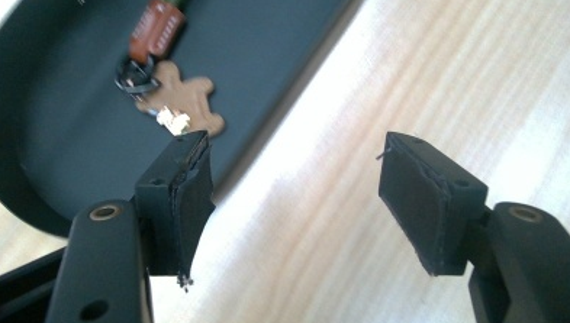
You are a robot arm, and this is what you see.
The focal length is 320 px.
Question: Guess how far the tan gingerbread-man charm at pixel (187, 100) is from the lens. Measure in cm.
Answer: 19.6 cm or so.

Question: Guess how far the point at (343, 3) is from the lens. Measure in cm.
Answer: 20.3 cm or so.

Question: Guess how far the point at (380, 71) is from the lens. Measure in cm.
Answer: 19.9 cm or so.

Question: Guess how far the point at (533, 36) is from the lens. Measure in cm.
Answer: 20.0 cm or so.

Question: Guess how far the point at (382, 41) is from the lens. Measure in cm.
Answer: 20.1 cm or so.

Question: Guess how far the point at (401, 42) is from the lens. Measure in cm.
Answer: 20.1 cm or so.

